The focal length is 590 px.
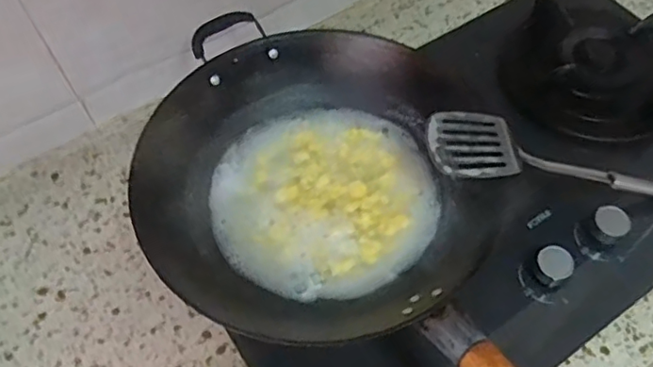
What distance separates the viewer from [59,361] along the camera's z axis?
63.4cm

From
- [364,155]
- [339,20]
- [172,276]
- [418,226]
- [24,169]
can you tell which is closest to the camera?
[172,276]

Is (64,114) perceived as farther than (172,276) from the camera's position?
Yes

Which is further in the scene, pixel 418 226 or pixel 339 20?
pixel 339 20

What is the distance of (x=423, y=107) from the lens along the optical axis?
658mm

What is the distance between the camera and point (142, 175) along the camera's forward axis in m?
0.563

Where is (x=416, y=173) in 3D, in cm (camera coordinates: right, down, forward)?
(9.8, -1.1, 62.6)

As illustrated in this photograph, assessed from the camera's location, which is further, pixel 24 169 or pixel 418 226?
pixel 24 169

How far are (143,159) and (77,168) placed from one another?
223mm

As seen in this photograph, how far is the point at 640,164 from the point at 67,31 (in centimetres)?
72.4

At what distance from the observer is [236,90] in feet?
2.143

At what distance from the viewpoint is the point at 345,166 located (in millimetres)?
641

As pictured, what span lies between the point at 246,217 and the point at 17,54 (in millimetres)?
290

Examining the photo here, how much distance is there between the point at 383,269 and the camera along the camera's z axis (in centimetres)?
56.7

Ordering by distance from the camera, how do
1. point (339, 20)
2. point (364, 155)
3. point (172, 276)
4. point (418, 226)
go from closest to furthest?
point (172, 276)
point (418, 226)
point (364, 155)
point (339, 20)

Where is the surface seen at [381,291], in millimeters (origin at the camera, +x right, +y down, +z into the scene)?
(51, 102, 546)

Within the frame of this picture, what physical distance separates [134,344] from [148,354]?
0.020 meters

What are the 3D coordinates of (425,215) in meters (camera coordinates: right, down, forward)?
(0.101, 0.033, 0.592)

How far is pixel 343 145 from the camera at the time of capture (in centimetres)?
65.5

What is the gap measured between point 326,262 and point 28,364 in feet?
1.107

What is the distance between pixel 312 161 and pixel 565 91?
0.365 metres

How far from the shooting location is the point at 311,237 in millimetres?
592

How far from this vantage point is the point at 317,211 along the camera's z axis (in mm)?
610
